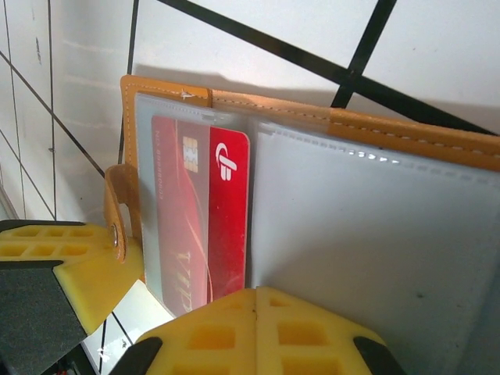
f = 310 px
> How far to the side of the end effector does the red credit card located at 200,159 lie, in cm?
left 1.8
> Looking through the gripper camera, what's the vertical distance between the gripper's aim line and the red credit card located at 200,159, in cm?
up 3.8
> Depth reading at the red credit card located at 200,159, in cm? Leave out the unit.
9.7
